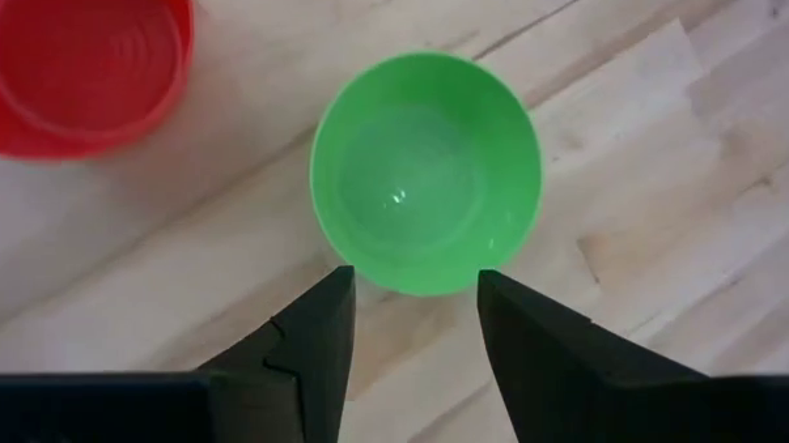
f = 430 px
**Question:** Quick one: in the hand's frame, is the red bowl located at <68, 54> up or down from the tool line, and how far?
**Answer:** 5.8 cm up

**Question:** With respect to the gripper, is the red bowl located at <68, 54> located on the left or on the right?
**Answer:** left

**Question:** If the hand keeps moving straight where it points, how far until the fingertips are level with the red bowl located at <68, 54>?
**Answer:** roughly 12.9 cm

